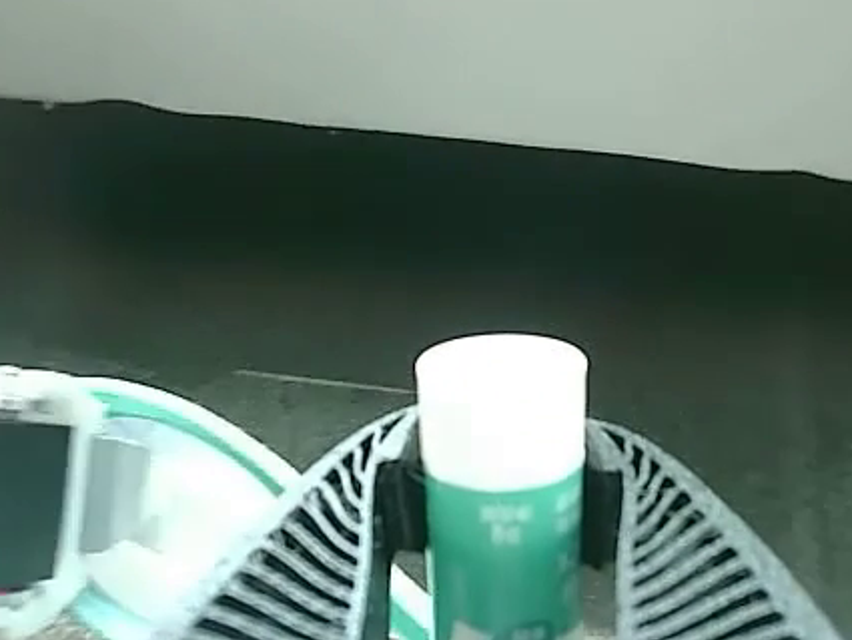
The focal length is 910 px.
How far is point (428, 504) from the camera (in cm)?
12.3
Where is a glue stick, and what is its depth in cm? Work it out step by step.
Position in the image: (506, 588)
Opposite edges: (428, 560), (580, 560)
Size in pixels = 580 - 428 = 152 px
True size ≈ 2.0 cm
Depth = focal length × true size / size in pixels = 910 × 2.0 / 152 = 12.0 cm
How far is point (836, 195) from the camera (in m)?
0.517
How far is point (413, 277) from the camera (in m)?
0.487
